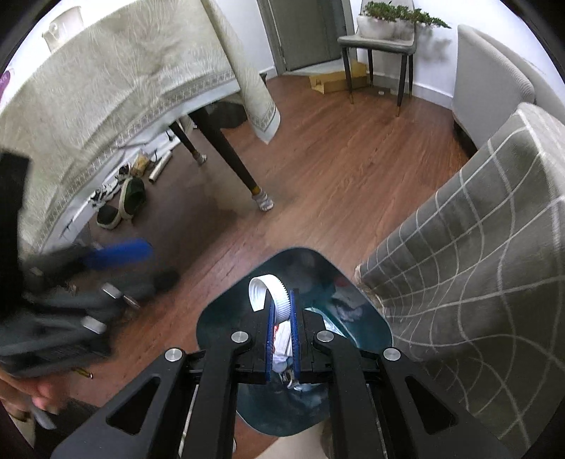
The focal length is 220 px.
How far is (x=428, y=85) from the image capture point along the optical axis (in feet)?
3.101

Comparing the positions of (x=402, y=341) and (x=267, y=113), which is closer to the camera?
(x=402, y=341)

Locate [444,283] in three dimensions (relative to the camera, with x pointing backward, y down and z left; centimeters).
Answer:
(-15.6, 4.2, -15.1)

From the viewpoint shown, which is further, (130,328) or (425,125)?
(425,125)

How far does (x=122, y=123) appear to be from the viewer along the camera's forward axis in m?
0.252

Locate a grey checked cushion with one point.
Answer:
(477, 265)

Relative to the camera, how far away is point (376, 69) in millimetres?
1118

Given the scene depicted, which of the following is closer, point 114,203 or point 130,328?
point 130,328

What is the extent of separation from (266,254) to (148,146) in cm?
119.5

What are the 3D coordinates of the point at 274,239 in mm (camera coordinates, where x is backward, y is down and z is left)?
(-679, 6, 22)

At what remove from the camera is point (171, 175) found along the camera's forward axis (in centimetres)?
105.0

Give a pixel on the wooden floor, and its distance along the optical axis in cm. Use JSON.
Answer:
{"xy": [318, 177], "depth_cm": 79.0}

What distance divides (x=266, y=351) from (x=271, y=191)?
754mm

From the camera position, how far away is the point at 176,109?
12.49 inches

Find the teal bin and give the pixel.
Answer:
(371,328)

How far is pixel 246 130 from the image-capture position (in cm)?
112.2

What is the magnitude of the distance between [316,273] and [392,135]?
87.8cm

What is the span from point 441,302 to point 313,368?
0.458 ft

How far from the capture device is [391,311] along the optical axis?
12.98 inches

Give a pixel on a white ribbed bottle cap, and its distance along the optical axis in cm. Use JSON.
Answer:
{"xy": [279, 300], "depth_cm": 11.5}

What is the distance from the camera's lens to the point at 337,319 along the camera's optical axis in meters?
0.485
